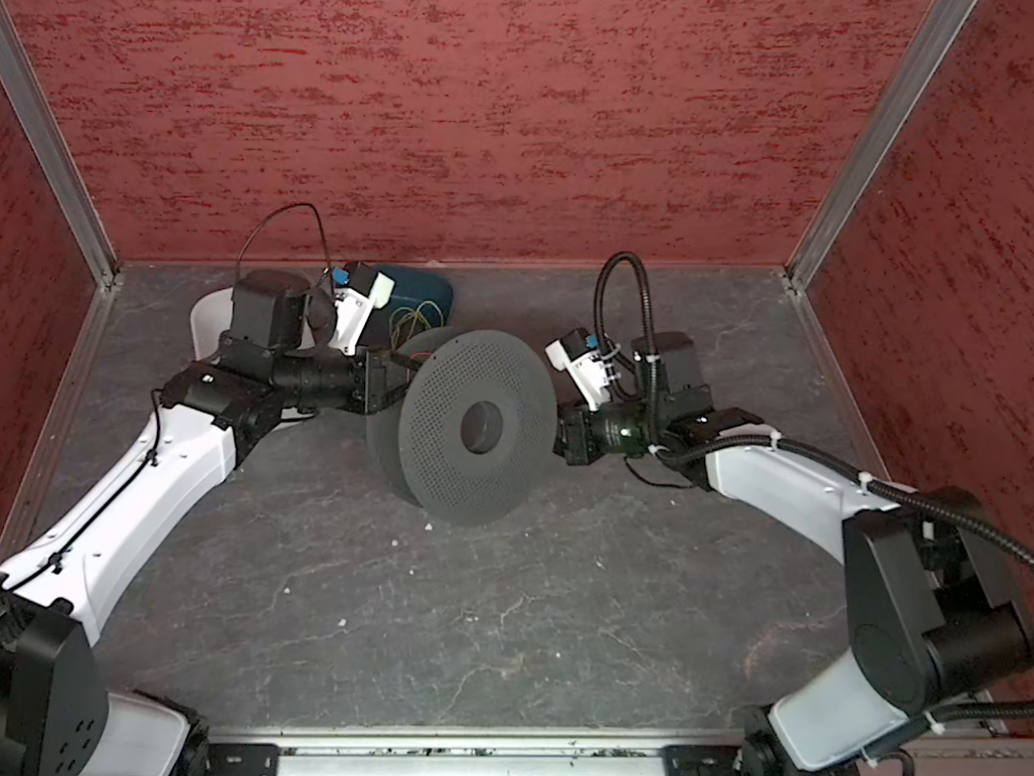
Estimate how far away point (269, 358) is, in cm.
62.5
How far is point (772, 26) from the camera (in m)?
0.934
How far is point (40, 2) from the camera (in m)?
0.929
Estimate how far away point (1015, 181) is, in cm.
82.4
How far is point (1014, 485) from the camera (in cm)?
82.6
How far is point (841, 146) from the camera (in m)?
1.079
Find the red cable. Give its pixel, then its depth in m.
(686, 568), 0.916 m
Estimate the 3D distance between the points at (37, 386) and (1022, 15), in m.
1.344
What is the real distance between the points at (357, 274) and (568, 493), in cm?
45.6
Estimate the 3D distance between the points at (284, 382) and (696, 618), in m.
0.587
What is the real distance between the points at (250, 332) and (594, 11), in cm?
62.2
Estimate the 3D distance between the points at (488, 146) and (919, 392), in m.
0.682
